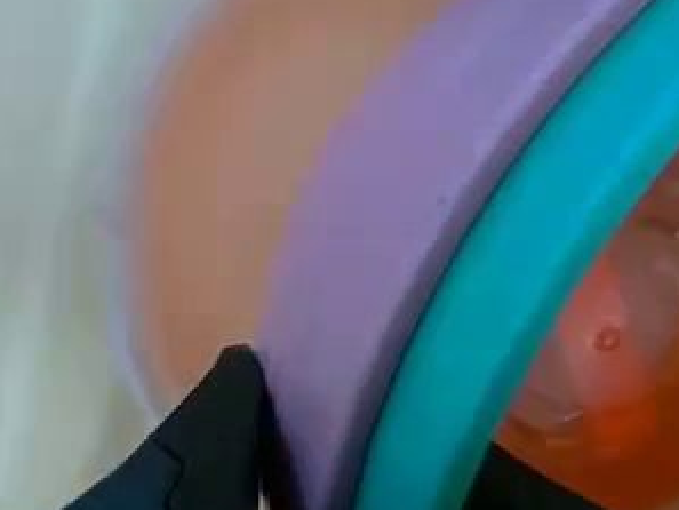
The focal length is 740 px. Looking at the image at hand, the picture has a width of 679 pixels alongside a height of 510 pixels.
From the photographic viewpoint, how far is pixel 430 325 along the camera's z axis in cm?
6.6

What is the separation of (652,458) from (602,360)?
0.077 ft

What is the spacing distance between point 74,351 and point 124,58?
10.0 cm

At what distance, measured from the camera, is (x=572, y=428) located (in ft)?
0.506

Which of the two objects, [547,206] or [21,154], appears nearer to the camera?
[547,206]

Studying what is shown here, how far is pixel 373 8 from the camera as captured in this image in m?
0.231

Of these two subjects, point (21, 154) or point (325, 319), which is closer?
point (325, 319)

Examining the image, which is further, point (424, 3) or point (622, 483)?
point (424, 3)

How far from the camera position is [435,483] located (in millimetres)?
63

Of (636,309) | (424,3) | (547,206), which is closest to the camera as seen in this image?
(547,206)

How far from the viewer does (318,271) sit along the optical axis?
87 mm

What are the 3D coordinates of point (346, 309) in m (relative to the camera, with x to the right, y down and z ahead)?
(0.000, 0.006, 0.077)

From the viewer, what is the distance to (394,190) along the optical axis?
7.7cm

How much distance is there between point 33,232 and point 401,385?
7.82 inches

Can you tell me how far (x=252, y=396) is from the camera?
8.7 centimetres

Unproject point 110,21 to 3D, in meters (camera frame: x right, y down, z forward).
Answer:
(-0.075, -0.077, 0.234)

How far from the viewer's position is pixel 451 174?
67 mm

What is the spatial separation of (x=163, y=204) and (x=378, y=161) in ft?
0.538

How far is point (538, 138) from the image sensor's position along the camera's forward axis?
65 millimetres

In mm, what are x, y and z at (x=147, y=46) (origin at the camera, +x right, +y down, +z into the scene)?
(-64, -69, 238)

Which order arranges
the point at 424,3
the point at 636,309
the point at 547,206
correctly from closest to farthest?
the point at 547,206
the point at 636,309
the point at 424,3

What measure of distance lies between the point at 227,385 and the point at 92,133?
0.560ft
